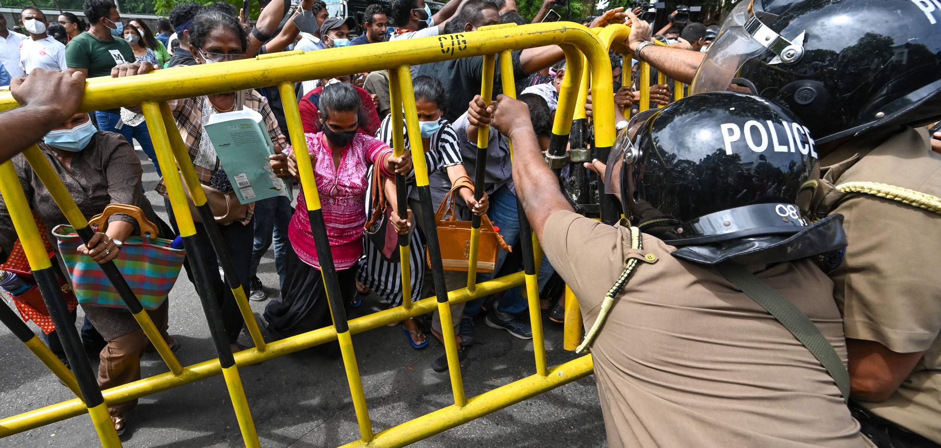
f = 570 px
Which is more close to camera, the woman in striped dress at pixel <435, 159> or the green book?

The green book.

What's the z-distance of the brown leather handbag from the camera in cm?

Around 247 cm.

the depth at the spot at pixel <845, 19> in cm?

Around 158 cm.

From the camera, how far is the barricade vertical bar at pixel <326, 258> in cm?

Around 174 cm.

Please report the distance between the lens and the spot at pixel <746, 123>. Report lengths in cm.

Around 139 cm.

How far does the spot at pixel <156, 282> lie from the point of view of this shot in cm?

Around 237 cm.

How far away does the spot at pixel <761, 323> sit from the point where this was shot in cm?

Around 136 cm.

